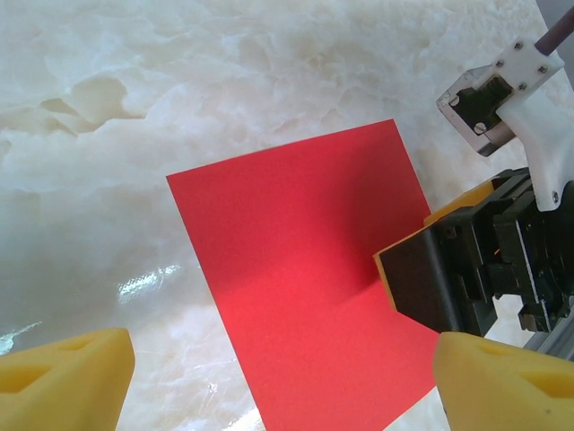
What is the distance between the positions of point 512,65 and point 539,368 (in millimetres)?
144

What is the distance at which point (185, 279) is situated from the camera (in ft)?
0.597

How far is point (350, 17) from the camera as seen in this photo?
0.935 ft

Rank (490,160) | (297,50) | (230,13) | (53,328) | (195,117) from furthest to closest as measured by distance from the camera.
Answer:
(490,160) > (297,50) > (230,13) > (195,117) > (53,328)

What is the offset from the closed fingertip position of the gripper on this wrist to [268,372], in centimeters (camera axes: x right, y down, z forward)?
(-0.8, 5.0, 9.9)

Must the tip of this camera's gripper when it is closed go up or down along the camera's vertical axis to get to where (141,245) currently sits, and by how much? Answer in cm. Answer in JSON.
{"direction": "up", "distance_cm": 2.1}

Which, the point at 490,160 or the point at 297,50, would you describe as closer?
the point at 297,50

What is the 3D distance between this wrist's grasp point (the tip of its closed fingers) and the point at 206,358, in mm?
101

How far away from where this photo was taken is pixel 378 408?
22.3 centimetres

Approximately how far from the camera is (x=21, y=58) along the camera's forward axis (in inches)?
6.49

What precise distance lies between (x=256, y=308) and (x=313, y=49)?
0.616ft

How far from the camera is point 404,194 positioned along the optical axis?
27.4 cm

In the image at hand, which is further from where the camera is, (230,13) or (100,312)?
(230,13)

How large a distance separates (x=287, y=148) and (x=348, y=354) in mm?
136

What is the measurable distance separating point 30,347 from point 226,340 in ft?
0.283

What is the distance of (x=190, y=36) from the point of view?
21.1 centimetres

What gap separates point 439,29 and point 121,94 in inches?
12.46

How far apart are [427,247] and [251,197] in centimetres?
10.0

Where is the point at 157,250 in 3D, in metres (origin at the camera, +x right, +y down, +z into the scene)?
(-0.063, 0.016, 0.178)

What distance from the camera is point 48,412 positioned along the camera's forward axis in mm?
62

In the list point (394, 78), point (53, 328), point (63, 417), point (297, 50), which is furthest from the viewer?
point (394, 78)

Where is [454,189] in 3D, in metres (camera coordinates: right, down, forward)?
(0.150, -0.025, 0.305)

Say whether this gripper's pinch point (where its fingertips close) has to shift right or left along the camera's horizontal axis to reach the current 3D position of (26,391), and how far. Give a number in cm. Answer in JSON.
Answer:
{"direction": "left", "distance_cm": 4.5}

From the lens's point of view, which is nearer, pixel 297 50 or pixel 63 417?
pixel 63 417

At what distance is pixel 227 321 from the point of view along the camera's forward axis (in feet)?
0.616

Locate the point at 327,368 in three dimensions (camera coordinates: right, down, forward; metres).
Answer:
(0.028, 0.090, 0.211)

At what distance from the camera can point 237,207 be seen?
0.668 ft
